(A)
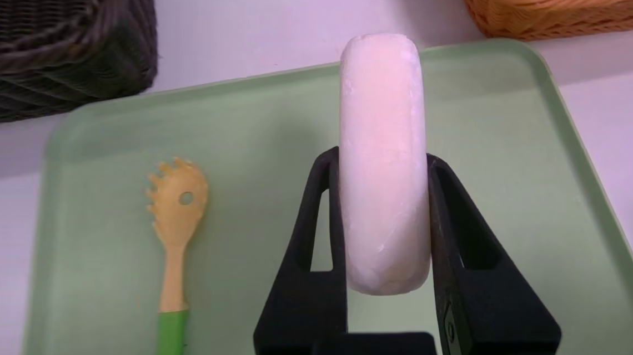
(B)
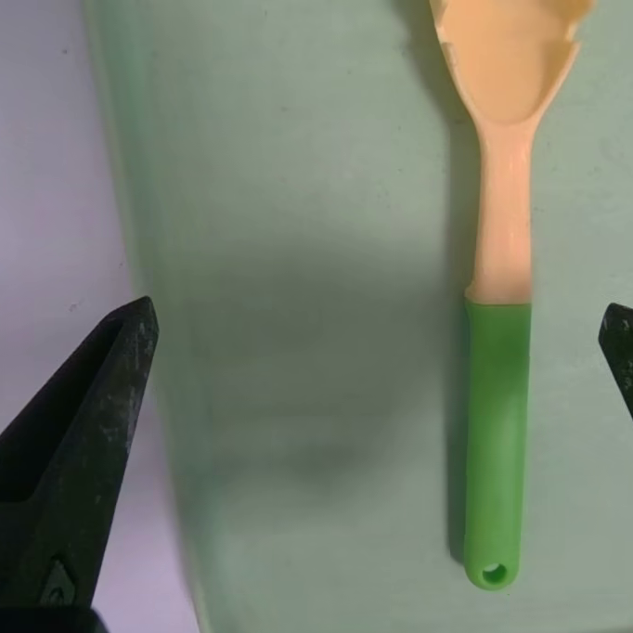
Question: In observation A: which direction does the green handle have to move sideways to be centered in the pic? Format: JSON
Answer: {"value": "right"}

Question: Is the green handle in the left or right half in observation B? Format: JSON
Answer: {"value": "right"}

